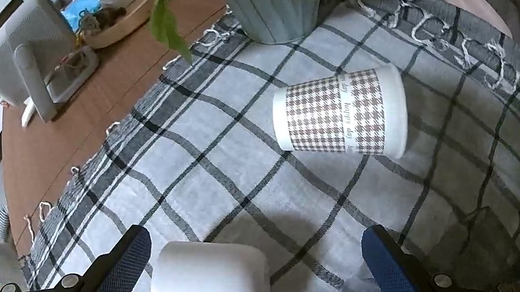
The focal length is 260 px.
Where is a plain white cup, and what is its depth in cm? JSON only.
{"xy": [209, 290], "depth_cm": 12.8}
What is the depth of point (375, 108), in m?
0.152
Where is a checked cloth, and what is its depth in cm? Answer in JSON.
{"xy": [195, 165], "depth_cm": 23.3}
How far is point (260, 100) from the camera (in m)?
0.250
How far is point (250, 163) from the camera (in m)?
0.223
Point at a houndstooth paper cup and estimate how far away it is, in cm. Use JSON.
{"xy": [355, 112], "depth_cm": 15.9}
